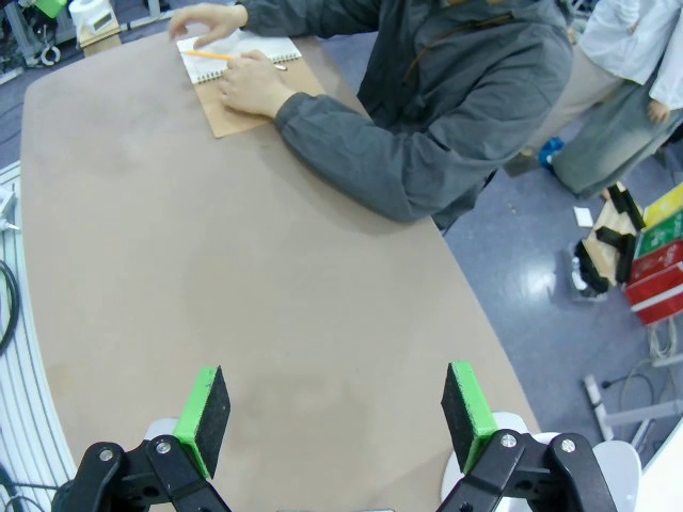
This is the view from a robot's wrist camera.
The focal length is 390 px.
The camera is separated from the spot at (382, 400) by 46.3 centimetres.
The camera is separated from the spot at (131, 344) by 42.7 centimetres.
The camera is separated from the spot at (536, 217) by 179.5 centimetres.
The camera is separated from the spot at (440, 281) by 53.9 centimetres.
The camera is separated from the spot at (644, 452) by 143.1 centimetres.
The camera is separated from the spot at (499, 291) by 159.7 centimetres.
